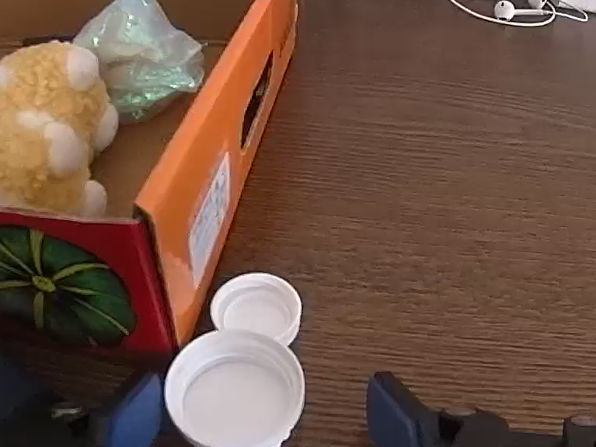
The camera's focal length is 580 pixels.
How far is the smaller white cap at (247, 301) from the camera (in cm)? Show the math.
Real size ≈ 3.1 cm
Opposite edges: (214, 293), (300, 316)
Size in the image = √((300 - 214)² + (316 - 293)²) = 89 px
Distance = focal length × real size / size in the image = 580 × 3.1 / 89 = 20.2 cm
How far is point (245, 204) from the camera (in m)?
0.246
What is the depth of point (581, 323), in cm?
19.5
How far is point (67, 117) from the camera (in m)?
0.220
